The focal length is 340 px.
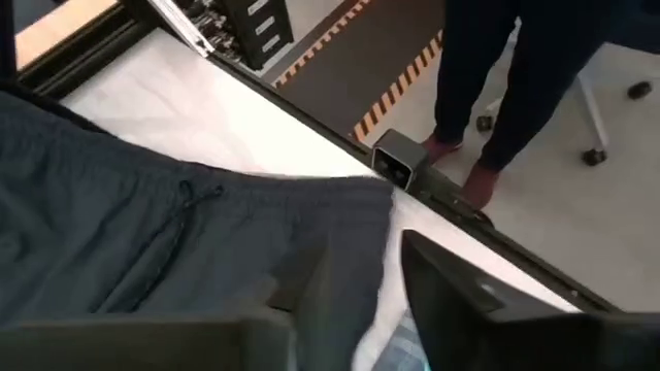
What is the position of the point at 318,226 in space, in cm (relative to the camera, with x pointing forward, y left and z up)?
(32.9, 1.4, -3.6)

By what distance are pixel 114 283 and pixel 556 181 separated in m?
1.308

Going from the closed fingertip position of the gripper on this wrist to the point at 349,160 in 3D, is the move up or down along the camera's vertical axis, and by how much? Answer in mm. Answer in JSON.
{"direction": "up", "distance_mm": 51}

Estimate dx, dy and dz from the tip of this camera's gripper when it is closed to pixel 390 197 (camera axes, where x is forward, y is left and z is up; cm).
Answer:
(21.6, -4.6, 1.1)

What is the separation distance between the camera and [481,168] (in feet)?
3.606

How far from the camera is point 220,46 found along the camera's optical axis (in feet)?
2.059

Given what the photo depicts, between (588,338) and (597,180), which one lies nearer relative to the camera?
(588,338)

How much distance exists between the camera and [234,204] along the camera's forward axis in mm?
341

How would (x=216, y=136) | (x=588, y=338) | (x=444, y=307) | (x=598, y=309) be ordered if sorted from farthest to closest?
(x=216, y=136) → (x=598, y=309) → (x=444, y=307) → (x=588, y=338)

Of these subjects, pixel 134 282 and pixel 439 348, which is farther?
pixel 134 282

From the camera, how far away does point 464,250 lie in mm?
309

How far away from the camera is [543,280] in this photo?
29.3 cm

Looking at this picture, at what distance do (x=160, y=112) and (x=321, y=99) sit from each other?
3.769 ft

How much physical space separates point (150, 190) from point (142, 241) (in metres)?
0.060

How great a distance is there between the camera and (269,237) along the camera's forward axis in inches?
12.80

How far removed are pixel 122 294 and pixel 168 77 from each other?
29.3 centimetres

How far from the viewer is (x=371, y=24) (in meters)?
1.727

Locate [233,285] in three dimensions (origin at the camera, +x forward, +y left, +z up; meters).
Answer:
(0.300, 0.089, -0.087)

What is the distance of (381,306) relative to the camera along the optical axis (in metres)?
0.293

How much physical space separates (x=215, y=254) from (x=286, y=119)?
0.177 meters

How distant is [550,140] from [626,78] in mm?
454

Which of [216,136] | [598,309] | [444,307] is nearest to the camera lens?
[444,307]

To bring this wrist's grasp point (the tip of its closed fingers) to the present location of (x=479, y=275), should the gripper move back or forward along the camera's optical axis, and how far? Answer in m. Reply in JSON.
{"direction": "back", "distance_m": 0.036}

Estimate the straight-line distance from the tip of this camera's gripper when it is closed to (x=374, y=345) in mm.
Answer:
203

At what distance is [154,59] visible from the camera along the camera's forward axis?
47.1 centimetres

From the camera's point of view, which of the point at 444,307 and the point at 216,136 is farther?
the point at 216,136

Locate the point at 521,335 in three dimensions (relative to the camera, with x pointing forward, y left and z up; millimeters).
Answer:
(44, -25, -19)
